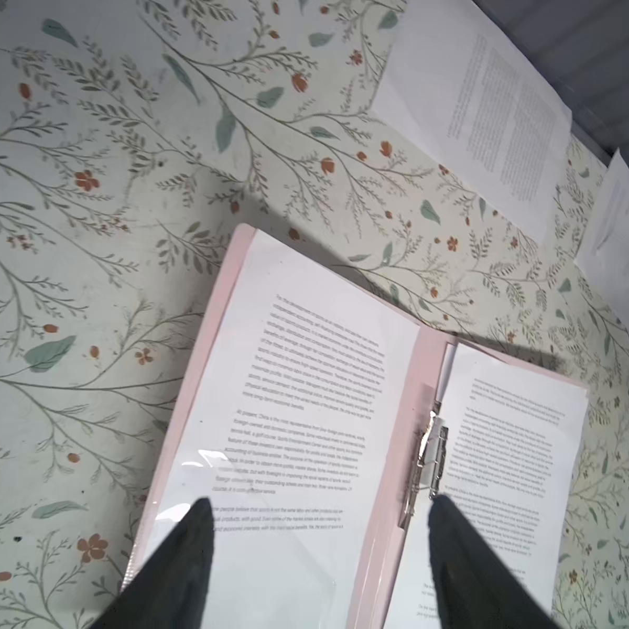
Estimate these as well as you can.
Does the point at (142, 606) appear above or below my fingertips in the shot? below
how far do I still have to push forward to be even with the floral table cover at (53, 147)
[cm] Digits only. 21.2
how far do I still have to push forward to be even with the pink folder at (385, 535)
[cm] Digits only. 16.9
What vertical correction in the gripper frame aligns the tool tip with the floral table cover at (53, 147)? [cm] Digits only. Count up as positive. 7.5
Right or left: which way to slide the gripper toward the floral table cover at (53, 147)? left
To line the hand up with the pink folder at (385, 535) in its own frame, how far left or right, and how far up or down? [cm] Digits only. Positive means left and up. [-6.9, -26.7]
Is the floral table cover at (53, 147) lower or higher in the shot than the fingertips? higher
